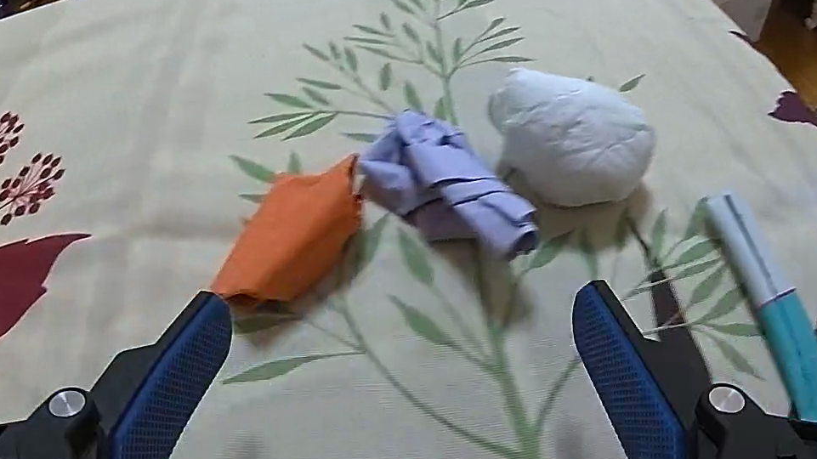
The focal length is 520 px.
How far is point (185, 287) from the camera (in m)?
0.161
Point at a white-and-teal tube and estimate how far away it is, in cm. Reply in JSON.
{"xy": [776, 302], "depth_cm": 13.3}
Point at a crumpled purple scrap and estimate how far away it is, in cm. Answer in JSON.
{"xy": [449, 187], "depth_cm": 15.9}
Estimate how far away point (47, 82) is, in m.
0.256
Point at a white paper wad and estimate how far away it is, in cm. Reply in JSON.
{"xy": [572, 149], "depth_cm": 15.8}
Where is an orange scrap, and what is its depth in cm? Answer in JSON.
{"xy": [296, 238], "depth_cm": 14.9}
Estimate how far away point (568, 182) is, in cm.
16.2
